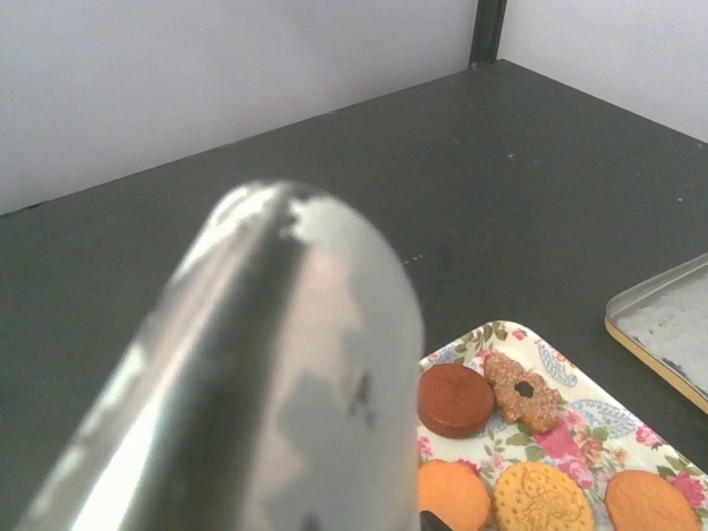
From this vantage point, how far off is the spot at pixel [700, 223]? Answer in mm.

425 mm

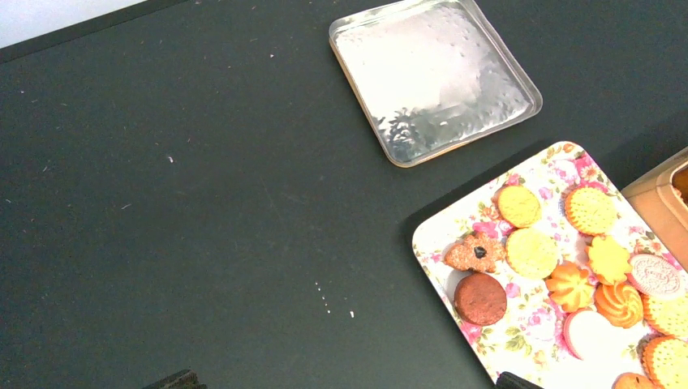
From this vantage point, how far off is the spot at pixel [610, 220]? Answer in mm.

336 mm

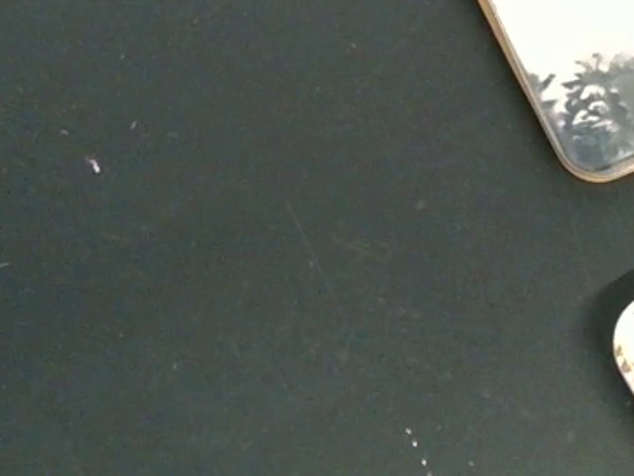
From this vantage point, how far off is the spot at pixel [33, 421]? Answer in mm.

337 mm

